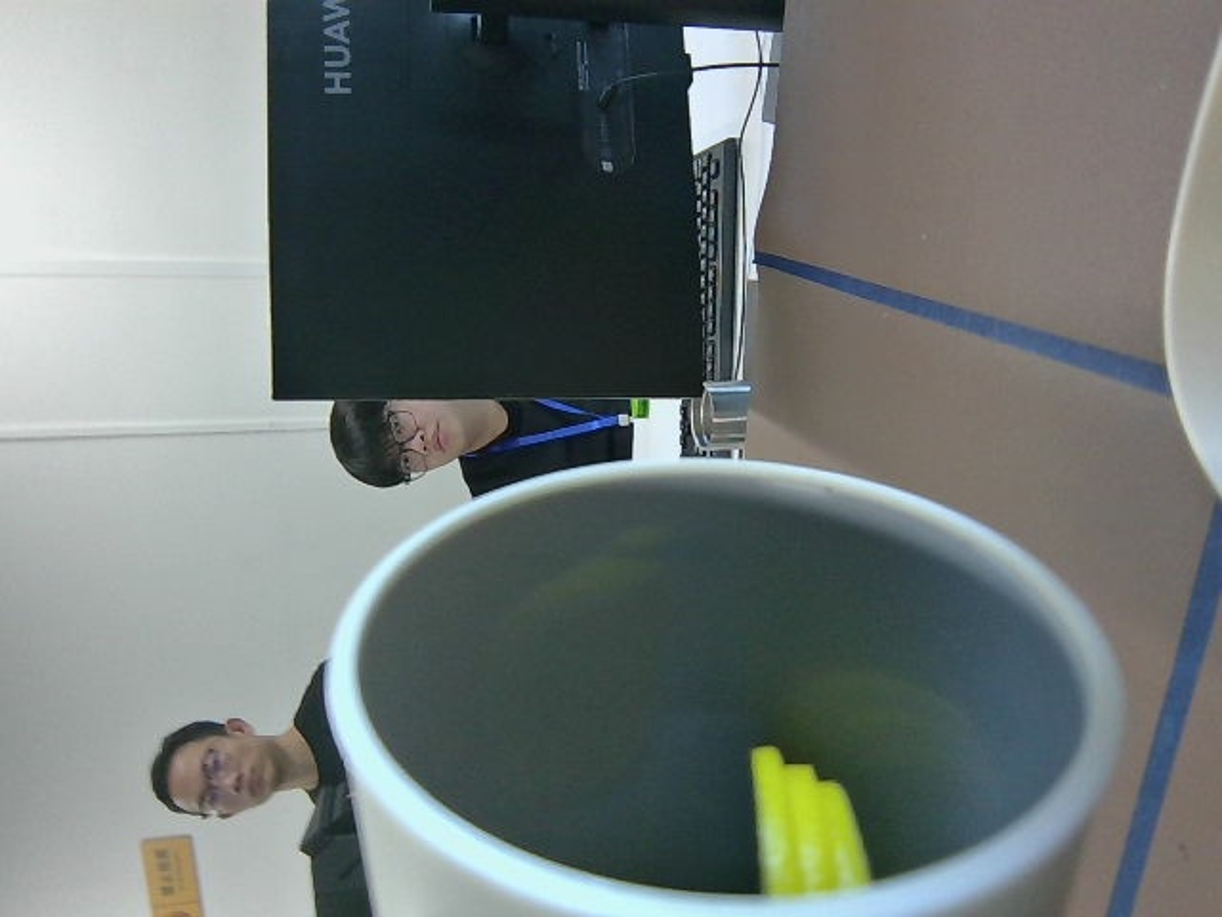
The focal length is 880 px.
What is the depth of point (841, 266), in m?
0.535
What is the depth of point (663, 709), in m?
0.144
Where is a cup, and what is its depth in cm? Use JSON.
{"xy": [562, 669], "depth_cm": 13.5}
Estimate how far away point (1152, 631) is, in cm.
31.9
